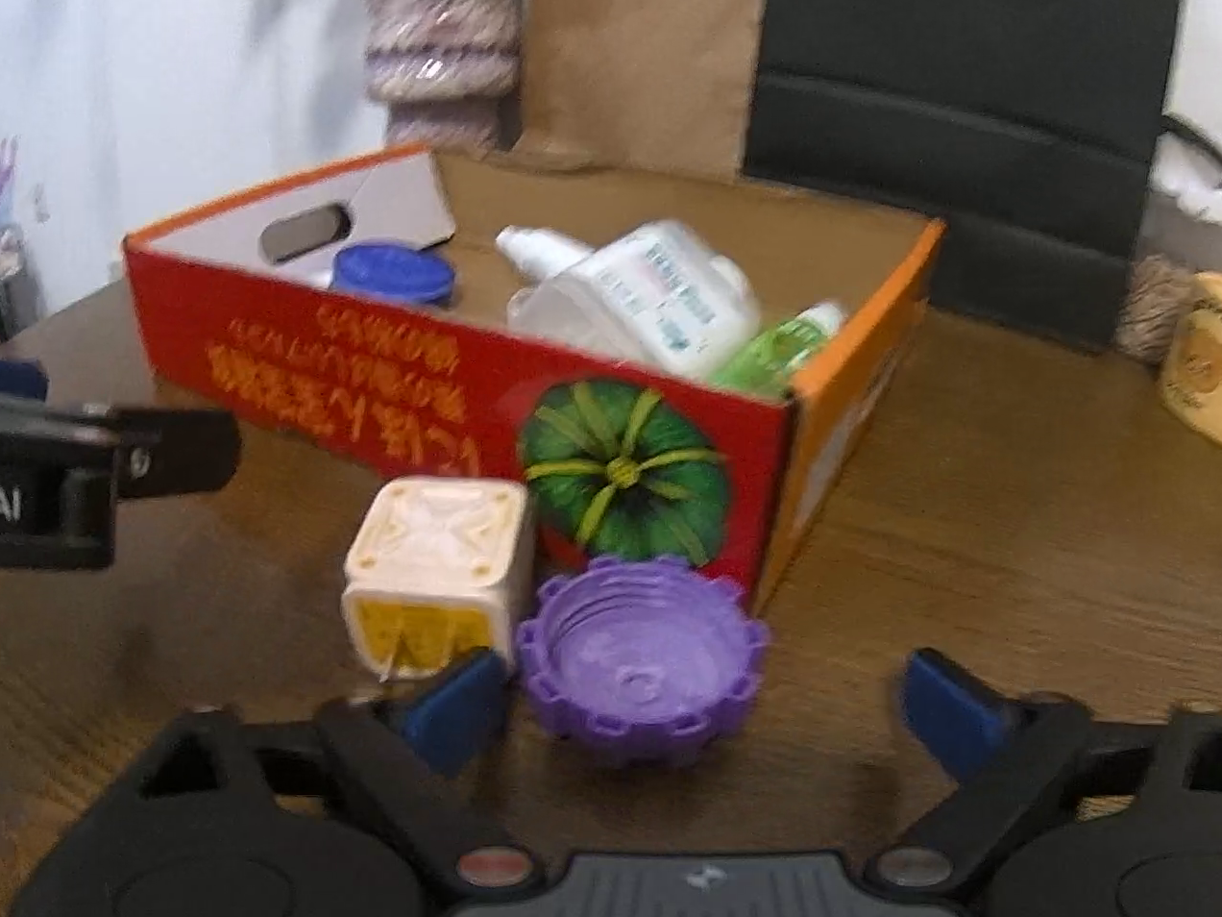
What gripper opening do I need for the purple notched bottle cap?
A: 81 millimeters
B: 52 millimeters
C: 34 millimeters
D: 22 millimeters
B
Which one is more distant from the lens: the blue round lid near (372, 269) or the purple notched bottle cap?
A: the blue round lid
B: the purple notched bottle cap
A
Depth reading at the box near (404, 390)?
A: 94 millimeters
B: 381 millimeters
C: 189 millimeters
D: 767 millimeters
C
